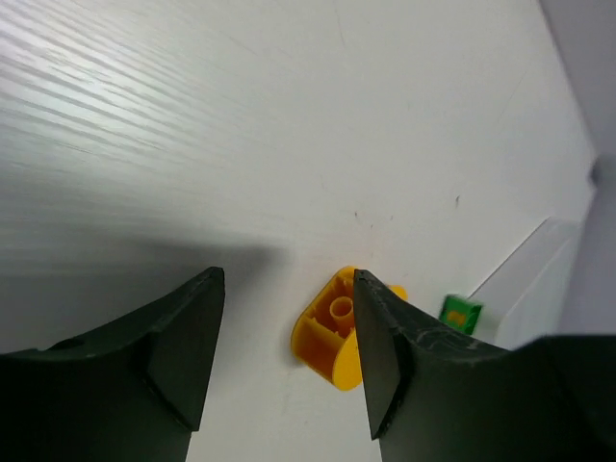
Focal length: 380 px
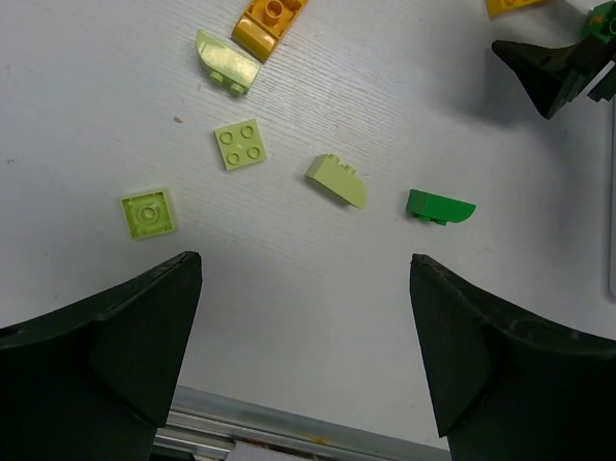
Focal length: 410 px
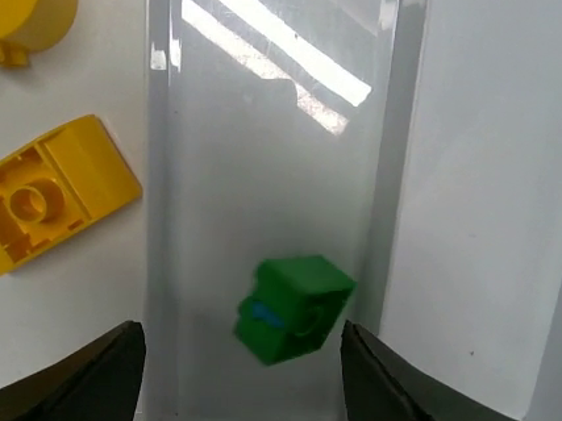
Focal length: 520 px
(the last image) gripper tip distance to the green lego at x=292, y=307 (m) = 0.021
